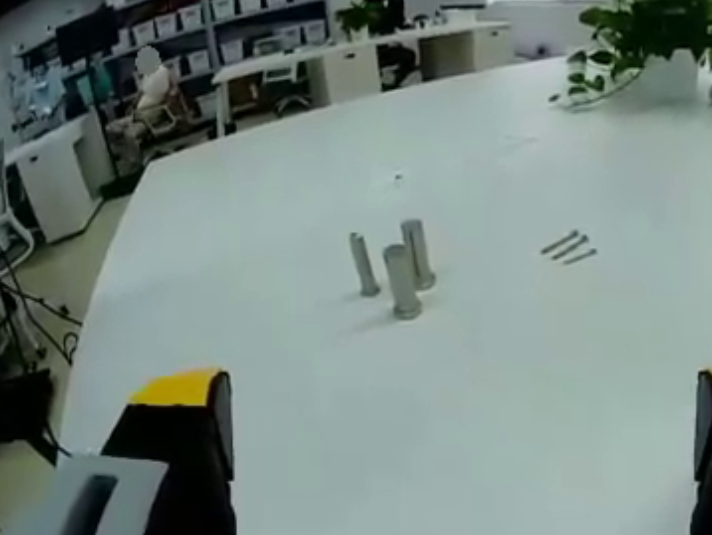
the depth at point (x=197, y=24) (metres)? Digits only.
4.421
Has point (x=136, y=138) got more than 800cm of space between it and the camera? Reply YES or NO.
NO
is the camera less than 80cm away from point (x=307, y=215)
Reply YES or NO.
YES
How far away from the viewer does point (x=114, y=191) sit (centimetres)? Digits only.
346.0
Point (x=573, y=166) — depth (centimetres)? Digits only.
52.5
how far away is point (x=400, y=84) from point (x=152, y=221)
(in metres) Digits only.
3.940
